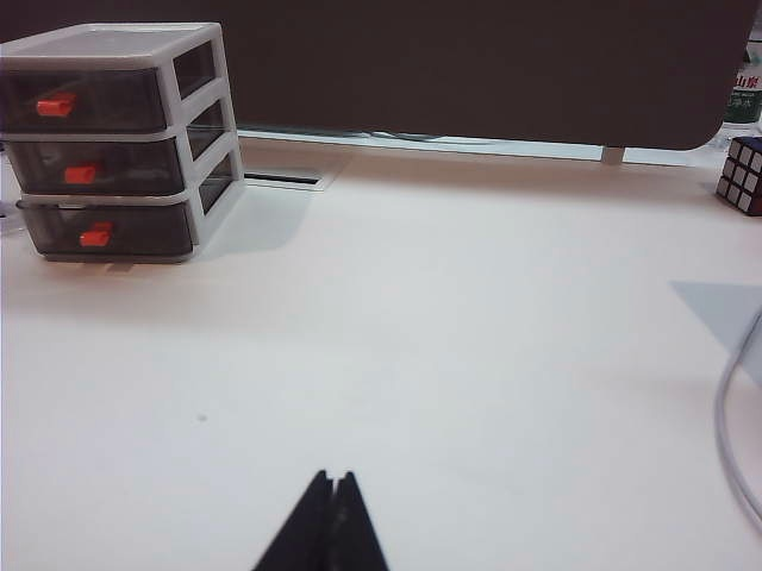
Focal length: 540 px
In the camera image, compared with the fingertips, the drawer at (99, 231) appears higher.
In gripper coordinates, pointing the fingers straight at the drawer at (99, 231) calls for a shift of 223 mm left and 106 mm down.
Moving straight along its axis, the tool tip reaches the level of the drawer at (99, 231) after 318 mm.
